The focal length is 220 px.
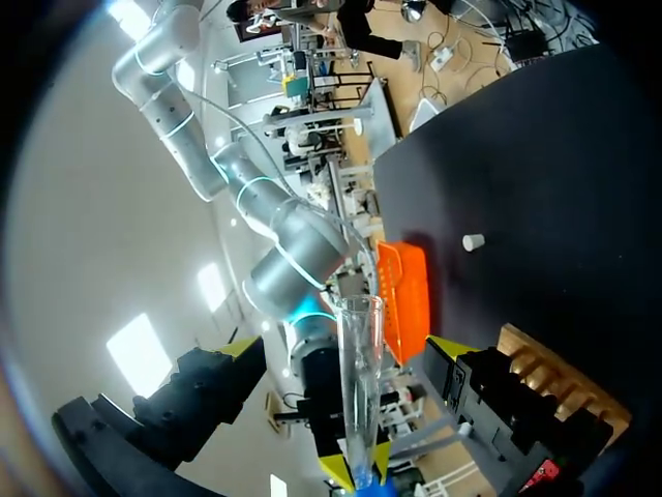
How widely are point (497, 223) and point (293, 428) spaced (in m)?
5.73

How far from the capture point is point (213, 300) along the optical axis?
8.842 feet

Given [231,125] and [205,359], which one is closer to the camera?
[205,359]

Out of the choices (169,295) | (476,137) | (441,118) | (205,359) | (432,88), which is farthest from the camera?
(169,295)

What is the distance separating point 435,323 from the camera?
454mm

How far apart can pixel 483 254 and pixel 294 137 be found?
3.44m

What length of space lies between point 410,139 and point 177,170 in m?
3.17

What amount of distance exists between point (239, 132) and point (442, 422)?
620.3 cm

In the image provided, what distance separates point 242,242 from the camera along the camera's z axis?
14.571 feet

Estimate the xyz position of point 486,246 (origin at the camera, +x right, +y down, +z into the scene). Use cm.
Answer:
(19.9, -1.7, 25.6)

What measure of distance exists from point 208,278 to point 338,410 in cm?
315.6

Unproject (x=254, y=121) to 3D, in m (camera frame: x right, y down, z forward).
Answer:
(-2.241, -3.546, 4.537)

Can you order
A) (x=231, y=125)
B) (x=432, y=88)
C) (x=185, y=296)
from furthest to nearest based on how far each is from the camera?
(x=231, y=125) > (x=185, y=296) > (x=432, y=88)

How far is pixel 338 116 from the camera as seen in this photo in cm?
198.9

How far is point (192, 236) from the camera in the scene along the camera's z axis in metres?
2.54

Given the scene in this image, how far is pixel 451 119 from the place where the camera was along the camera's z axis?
0.24 meters

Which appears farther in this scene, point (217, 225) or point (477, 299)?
point (217, 225)

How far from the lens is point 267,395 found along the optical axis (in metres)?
3.46

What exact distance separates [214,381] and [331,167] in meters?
1.74

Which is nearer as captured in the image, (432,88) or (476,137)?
(476,137)

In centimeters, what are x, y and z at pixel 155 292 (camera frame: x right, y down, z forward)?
(-182.5, 32.6, 156.1)

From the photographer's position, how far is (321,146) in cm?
415.6

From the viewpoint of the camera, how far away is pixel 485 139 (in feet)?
0.64
